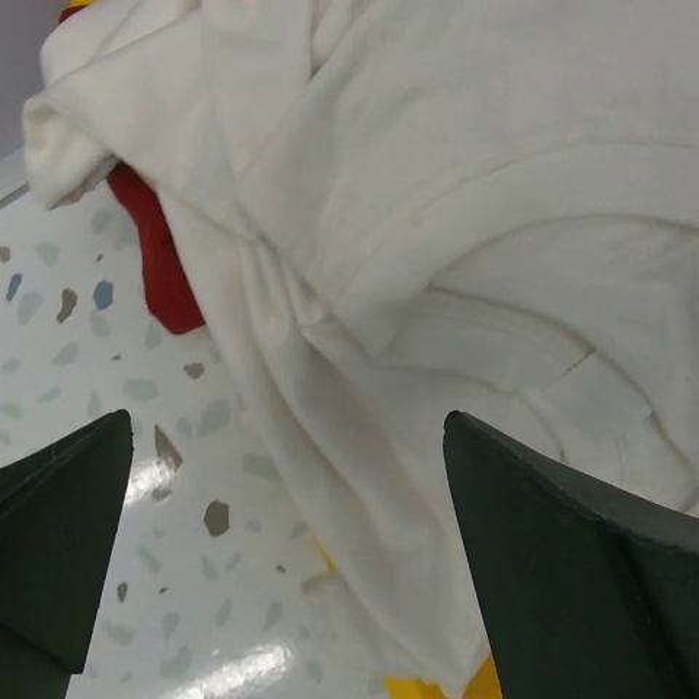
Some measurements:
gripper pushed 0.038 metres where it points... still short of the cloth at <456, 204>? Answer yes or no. yes
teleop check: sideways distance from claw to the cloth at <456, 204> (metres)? right: 0.055 metres
